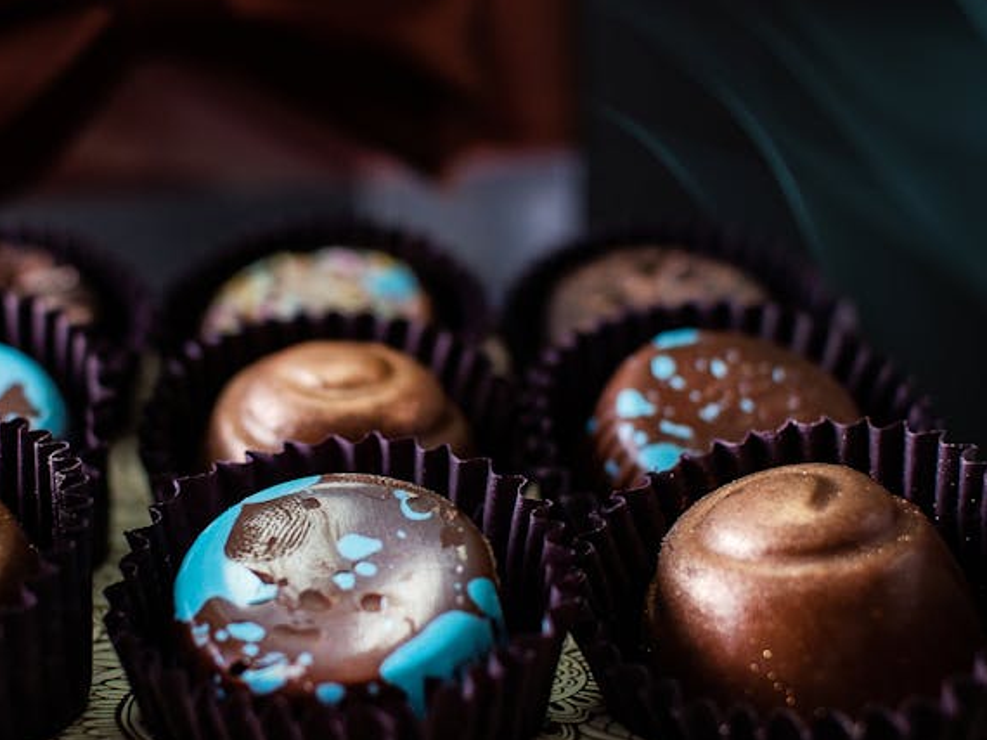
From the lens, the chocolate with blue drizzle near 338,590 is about 22 cm away.
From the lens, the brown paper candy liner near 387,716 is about 21 cm away.
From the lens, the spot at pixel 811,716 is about 21 cm away.
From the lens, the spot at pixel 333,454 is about 25 cm away.
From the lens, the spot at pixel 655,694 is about 22 cm away.
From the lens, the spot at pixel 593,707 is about 23 cm away.
